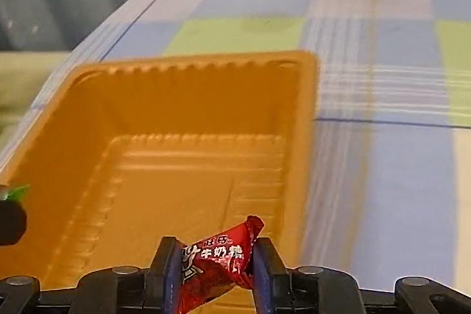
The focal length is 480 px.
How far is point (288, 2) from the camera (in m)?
0.58
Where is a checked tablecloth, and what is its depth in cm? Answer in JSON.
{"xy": [442, 89], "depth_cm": 39.6}
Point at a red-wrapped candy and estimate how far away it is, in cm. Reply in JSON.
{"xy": [217, 262], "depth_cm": 13.7}
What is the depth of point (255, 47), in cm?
51.0
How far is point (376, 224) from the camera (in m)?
0.31
